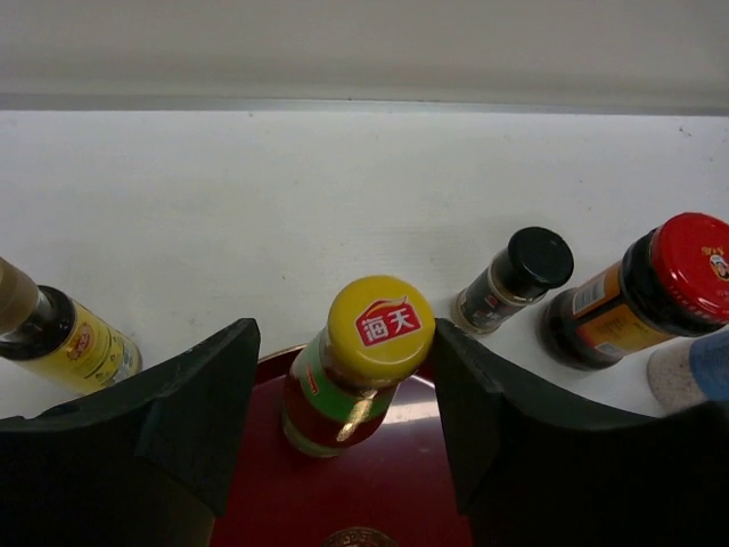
- what depth is the spot at (55, 214) at
(in centimetres) Roughly is fine. Number only.
= 34
- what depth is the spot at (461, 349) at
(in centimetres) Roughly is fine. Number only.
= 11
- what depth is the spot at (343, 529) at
(in centimetres) Roughly is fine. Number only.
= 28
- what depth is the spot at (325, 154) at
(in centimetres) Roughly is fine. Number only.
= 40
- what depth is the spot at (684, 329) at
(in centimetres) Roughly is fine. Number only.
= 25
